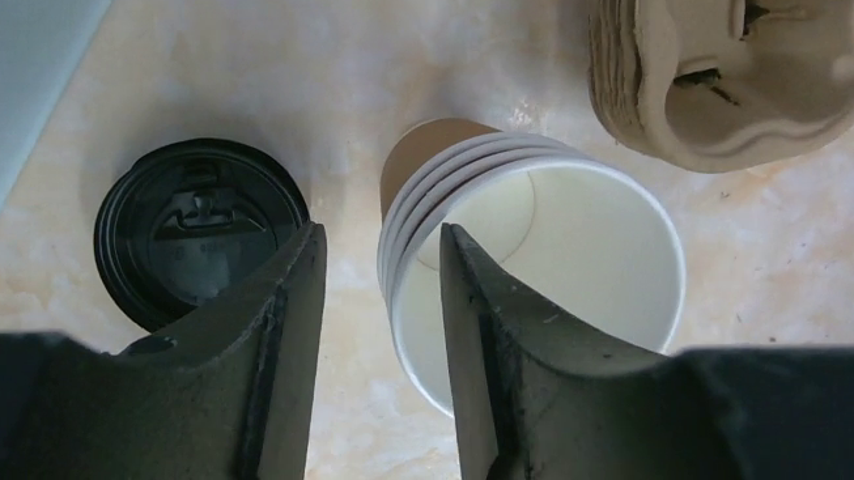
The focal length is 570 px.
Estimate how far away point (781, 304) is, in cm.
33.7
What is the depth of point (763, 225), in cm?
32.0
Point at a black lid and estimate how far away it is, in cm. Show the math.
Position in the image: (204, 208)
Endpoints: (101, 275), (278, 163)
Span in the image = sqrt((278 - 101)**2 + (275 - 163)**2) = 209 px
Physical span ~ 9.1 cm
Distance from the camera = focal length * physical span / span in the image = 570 * 9.1 / 209 = 24.8 cm
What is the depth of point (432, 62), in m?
0.270
